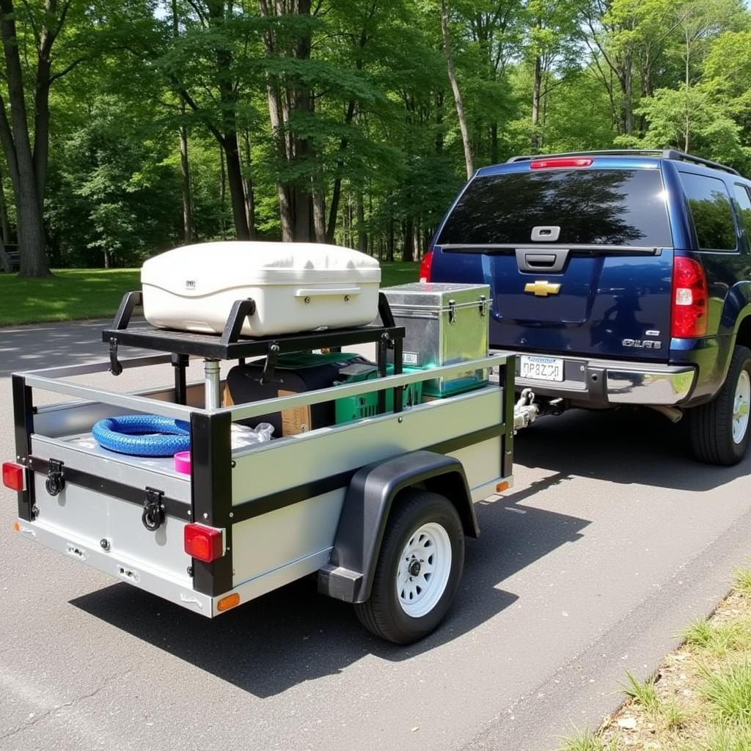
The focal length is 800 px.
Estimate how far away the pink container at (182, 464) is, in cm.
315.4
